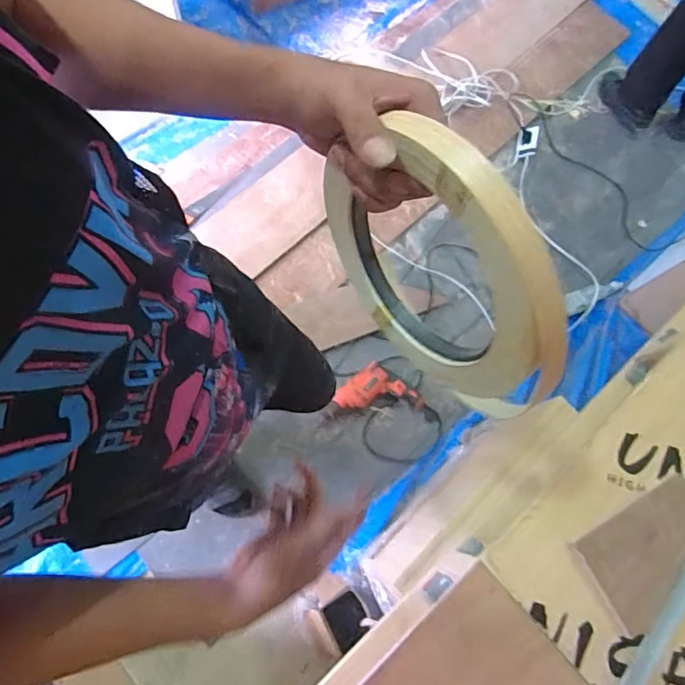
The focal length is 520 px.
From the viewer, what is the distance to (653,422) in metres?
0.738

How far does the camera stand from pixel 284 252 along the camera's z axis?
61.48 inches

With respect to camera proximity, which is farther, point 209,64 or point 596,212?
point 596,212

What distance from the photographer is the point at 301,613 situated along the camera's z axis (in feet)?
4.305

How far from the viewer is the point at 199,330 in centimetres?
41.7

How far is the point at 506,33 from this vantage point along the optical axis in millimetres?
1763

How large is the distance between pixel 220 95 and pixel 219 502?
3.887ft

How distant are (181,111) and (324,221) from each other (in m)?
1.206

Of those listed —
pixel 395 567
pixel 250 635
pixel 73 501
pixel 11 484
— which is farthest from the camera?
pixel 250 635

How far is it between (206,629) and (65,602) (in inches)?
4.64

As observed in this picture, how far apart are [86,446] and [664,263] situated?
168.7cm

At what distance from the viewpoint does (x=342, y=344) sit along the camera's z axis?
1.533 m

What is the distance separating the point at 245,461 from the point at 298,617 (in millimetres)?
411

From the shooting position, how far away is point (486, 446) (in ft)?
4.255

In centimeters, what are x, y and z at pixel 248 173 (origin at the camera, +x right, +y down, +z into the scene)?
(-29.4, -52.8, 164.1)

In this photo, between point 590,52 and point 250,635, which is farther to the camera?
point 590,52

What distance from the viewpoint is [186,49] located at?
366mm

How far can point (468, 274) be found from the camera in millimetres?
1569

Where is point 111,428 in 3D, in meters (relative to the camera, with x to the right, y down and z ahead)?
(-0.153, 0.057, 0.346)

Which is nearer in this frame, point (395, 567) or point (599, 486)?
point (599, 486)

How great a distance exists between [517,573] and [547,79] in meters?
1.689

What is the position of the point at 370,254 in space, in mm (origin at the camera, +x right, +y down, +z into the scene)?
(23, -74, 438)

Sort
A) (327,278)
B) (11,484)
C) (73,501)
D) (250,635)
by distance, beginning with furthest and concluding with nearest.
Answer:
1. (327,278)
2. (250,635)
3. (73,501)
4. (11,484)
